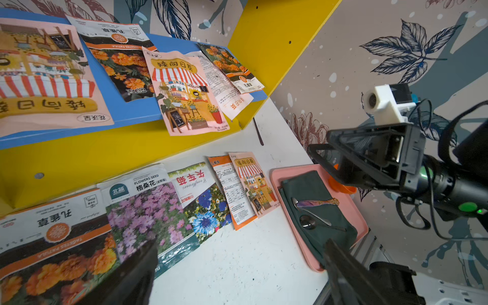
Query: How far must the jaws travel forward to reach the level of the flower-print packet located at 145,210? No need to be exact.
Result: 16 cm
Query: left/right distance from the fingertips to the flower-print packet located at 145,210
No need to be exact.
Result: Left 17 cm
